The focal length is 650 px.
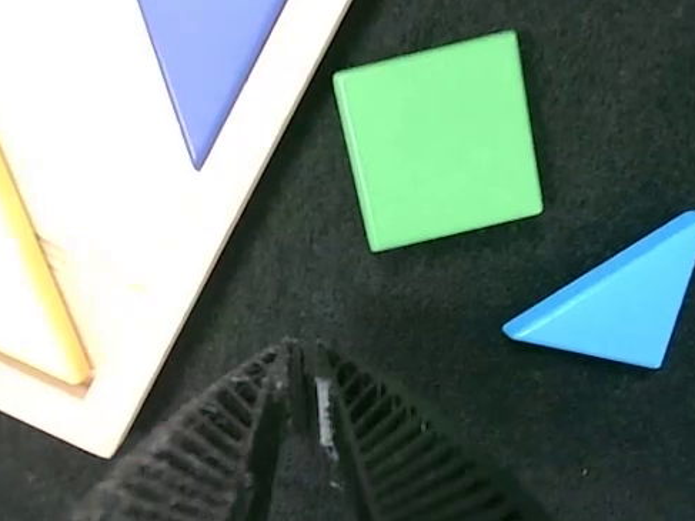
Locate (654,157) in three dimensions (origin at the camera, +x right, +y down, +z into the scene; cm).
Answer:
(6.4, -2.2, 13.7)

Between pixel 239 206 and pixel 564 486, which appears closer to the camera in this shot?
pixel 239 206

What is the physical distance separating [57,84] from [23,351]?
55mm

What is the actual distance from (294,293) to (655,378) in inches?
3.30

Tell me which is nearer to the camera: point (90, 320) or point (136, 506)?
point (136, 506)

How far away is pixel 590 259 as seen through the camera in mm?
140

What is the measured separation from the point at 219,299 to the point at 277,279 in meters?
0.013

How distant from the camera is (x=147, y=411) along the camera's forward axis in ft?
0.472

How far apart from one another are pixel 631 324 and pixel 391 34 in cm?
7.7

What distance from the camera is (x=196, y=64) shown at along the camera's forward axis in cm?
12.5

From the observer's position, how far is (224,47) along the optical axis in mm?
124

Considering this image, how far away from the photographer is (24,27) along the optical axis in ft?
0.417

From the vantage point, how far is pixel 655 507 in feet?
0.499

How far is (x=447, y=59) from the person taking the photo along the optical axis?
122mm

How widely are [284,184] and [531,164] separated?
0.050m

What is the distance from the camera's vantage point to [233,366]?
142 millimetres

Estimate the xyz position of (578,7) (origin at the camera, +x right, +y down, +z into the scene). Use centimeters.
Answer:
(4.6, -5.0, 13.1)

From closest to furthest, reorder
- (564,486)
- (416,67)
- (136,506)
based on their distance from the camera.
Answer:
(136,506) < (416,67) < (564,486)

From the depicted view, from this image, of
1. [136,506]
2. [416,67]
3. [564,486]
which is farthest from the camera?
[564,486]

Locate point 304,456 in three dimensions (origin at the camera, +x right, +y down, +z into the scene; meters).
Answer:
(-0.010, 0.045, 0.147)

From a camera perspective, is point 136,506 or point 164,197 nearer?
point 136,506

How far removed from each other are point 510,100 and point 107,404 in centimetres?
10.3

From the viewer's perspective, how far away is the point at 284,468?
0.147m
